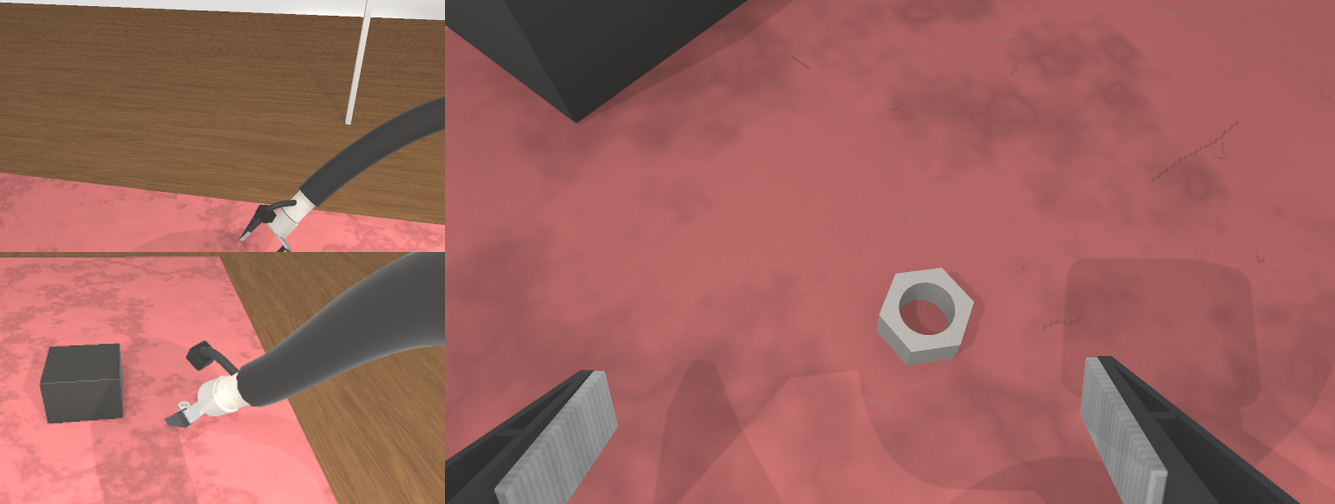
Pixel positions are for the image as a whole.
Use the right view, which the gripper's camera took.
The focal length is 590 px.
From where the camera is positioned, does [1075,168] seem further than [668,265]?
Yes

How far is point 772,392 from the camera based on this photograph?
5.21 inches

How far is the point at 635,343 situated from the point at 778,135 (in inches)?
2.67

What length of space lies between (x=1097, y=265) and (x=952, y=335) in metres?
0.049

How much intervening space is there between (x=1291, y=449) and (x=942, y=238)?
95mm

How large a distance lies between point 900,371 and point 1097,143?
9.2 cm

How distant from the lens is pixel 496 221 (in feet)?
0.481

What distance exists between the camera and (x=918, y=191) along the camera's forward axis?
16.1cm

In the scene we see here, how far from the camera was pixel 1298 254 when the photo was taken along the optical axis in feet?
0.530

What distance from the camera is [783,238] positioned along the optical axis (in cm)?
15.1

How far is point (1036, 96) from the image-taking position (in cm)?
18.1

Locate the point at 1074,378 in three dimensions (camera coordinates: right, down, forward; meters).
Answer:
(0.044, 0.030, 0.140)

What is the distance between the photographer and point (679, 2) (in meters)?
0.167

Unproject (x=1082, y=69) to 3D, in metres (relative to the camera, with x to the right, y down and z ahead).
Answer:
(0.062, -0.058, 0.188)

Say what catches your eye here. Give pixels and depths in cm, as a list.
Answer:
- nut (933, 293): 14.1 cm

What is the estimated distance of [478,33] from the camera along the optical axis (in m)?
0.158

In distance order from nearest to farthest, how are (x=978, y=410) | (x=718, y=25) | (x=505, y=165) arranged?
(x=978, y=410) < (x=505, y=165) < (x=718, y=25)
